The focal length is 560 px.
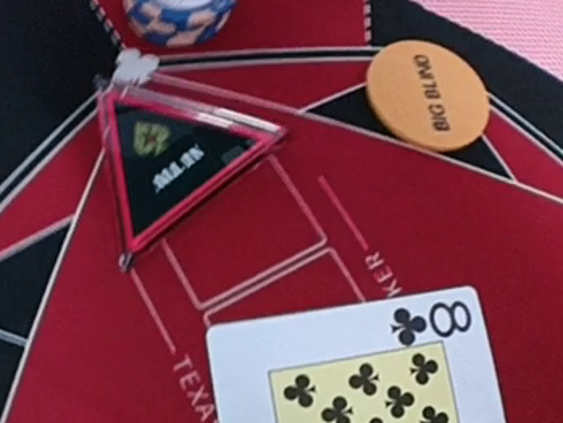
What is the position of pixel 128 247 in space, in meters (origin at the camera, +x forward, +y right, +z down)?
(0.163, -0.046, 0.011)

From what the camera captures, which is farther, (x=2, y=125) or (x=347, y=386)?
(x=2, y=125)

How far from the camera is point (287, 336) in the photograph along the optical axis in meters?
0.16

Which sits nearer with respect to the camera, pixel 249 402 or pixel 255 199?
pixel 249 402

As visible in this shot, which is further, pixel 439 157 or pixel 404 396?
pixel 439 157

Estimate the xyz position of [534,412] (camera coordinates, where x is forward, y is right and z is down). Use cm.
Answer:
(16.1, 8.4, 6.3)

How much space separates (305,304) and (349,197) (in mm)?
39

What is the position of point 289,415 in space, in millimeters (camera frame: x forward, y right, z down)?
(152, 3, 58)

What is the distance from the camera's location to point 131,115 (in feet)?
0.60

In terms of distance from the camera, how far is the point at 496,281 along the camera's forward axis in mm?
178

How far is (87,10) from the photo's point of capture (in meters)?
0.21

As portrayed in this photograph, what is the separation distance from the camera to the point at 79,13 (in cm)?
20.5

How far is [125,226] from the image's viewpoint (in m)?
0.17

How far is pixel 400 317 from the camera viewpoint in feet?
0.55

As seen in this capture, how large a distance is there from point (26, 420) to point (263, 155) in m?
0.11

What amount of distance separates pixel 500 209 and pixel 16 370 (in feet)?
0.56

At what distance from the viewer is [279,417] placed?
0.15 metres

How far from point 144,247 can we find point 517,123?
0.15 meters

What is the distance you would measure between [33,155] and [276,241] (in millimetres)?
88

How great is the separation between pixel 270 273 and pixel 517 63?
14.3 centimetres

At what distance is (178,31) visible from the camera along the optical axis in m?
0.19
